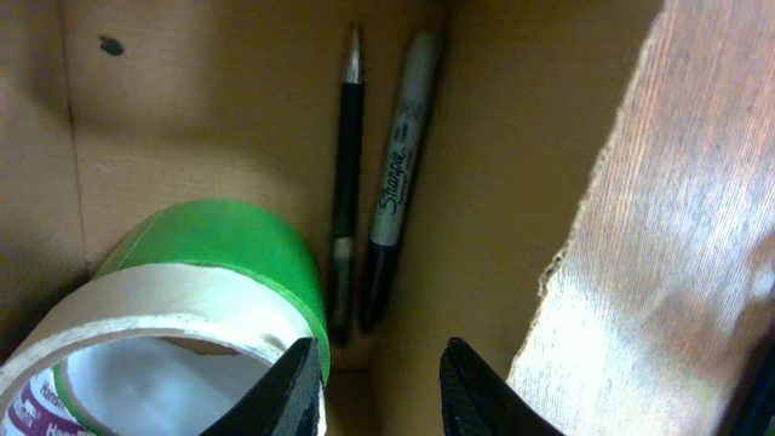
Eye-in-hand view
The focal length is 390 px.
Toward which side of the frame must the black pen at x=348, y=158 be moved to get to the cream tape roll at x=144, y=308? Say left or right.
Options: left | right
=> left
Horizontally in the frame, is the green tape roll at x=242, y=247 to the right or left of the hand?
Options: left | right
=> left
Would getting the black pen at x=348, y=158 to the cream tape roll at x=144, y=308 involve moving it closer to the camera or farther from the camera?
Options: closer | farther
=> closer
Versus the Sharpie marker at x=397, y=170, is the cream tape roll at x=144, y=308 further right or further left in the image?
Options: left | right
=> left
